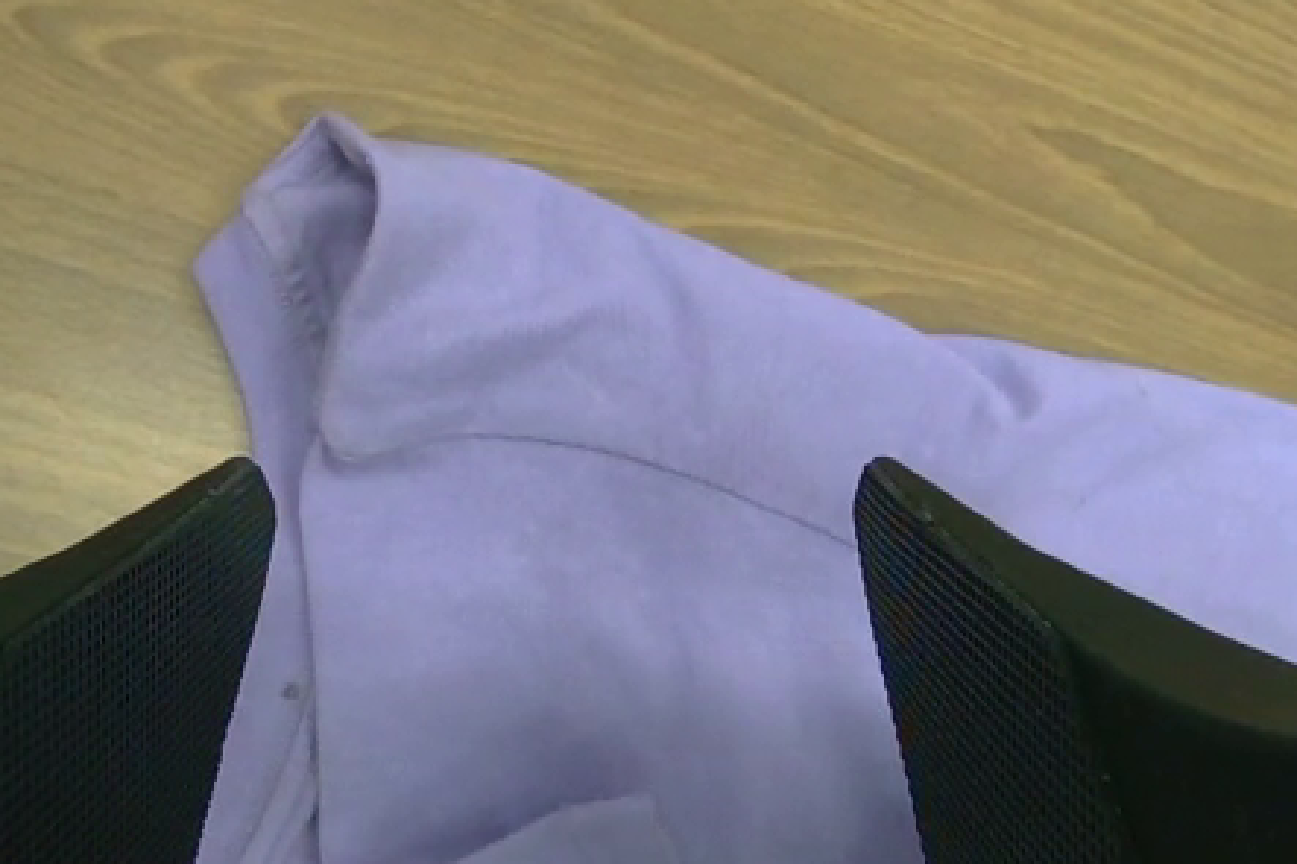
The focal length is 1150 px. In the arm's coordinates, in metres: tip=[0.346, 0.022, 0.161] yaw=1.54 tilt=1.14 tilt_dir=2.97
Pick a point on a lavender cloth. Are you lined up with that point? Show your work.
Lavender cloth: pixel (560, 765)
Going straight down, the gripper lands at: (415, 554)
Offset right in the image ≈ 0.038 m
Offset up in the image ≈ -0.051 m
Image right, in the arm's axes = (cos(yaw), sin(yaw)) = (cos(1.54), sin(1.54)) = (0.031, 1.000)
Image up, in the arm's axes = (-sin(yaw), cos(yaw)) = (-1.000, 0.031)
Move = offset right × image right + offset up × image up = 0.038 × (0.031, 1.000) + (-0.051) × (-1.000, 0.031) = (0.052, 0.036) m
Goal = tip + move = (0.346, 0.022) + (0.052, 0.036) = (0.398, 0.058) m
Length of the move = √(0.052² + 0.036²) = 0.063 m
Lined up (within 0.02 m)? 0.063 ≥ 0.02, so no
